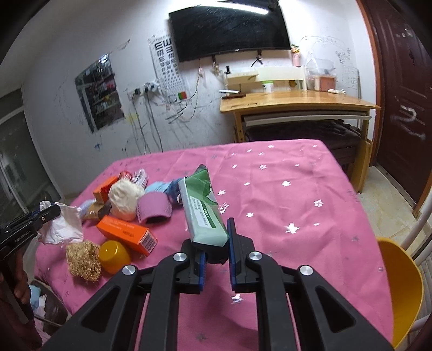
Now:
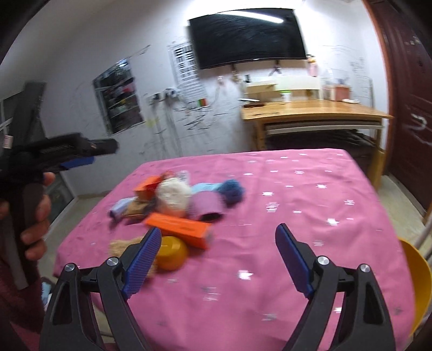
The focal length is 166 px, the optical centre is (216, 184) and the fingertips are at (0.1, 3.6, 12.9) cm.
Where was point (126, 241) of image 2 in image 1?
[75, 245]
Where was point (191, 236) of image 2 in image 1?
[130, 242]
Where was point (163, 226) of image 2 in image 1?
[109, 230]
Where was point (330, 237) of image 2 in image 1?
[286, 248]
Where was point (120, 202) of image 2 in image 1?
[84, 204]
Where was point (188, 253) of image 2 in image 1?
[130, 258]
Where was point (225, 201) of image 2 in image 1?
[170, 203]
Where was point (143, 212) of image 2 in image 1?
[99, 215]
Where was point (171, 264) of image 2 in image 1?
[112, 268]
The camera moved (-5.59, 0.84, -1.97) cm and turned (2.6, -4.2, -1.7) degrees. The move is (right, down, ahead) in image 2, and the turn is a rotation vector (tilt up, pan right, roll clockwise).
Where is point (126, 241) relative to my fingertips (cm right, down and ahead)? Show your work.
In image 1: (75, 245)
Lens distortion: too large to triangulate
Depth by eye ≈ 16.8 cm
Right of the camera ≈ -10.8 cm
Down from the camera ≈ 6.8 cm
Offset = (right, down, depth) − fingertips = (-10.8, 6.8, 16.8) − (0.1, 3.6, 12.9) = (-10.9, 3.2, 3.9) cm
Between the fingers? no
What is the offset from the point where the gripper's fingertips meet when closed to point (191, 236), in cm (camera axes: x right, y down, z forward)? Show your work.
In image 1: (130, 242)
Lens distortion: too large to triangulate
Depth by eye ≈ 17.7 cm
Right of the camera ≈ -2.8 cm
Down from the camera ≈ 5.8 cm
Offset = (right, down, depth) − fingertips = (-2.8, 5.8, 17.7) − (0.1, 3.6, 12.9) = (-2.9, 2.2, 4.8) cm
Between the fingers? no
